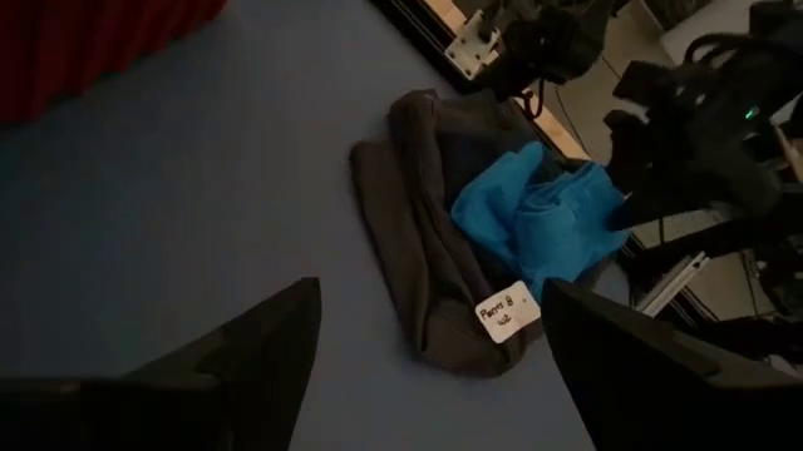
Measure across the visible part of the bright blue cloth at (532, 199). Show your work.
True size: about 13.1 cm
Edge pixels: (499, 159), (590, 268)
Apparent size = sqrt((590 - 499)^2 + (268 - 159)^2) = 142 px
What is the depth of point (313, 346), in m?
0.099
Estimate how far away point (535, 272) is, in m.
0.345
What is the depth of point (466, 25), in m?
0.607
